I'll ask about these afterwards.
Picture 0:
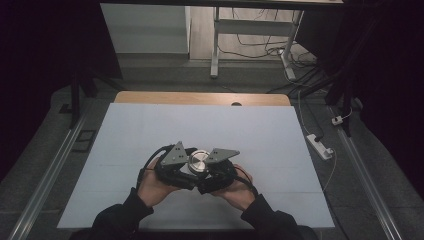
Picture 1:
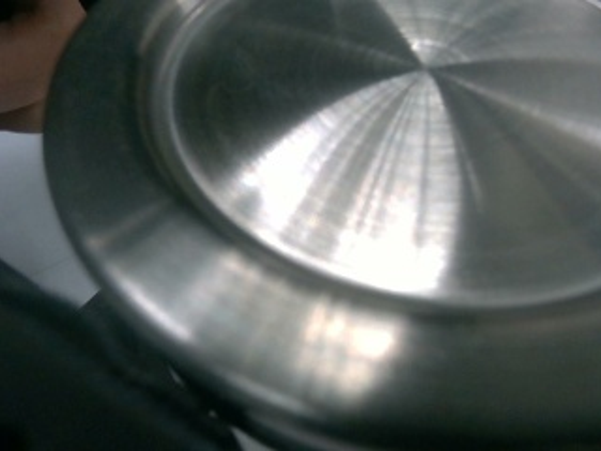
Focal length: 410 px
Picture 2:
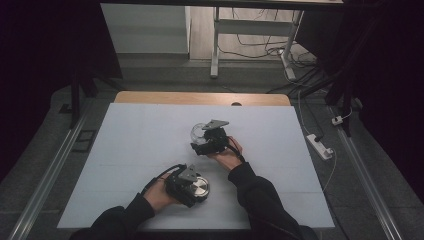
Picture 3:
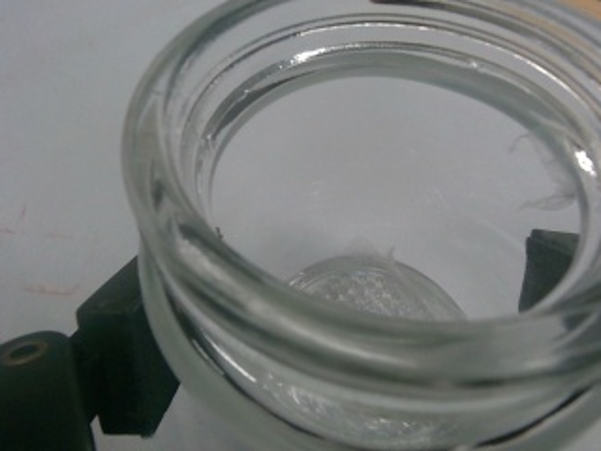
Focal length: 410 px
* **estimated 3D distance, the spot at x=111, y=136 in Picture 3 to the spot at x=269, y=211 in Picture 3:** 9 cm
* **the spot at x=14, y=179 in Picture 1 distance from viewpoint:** 29 cm
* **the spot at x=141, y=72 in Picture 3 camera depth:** 22 cm
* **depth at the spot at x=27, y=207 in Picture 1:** 27 cm
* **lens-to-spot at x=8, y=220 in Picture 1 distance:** 26 cm
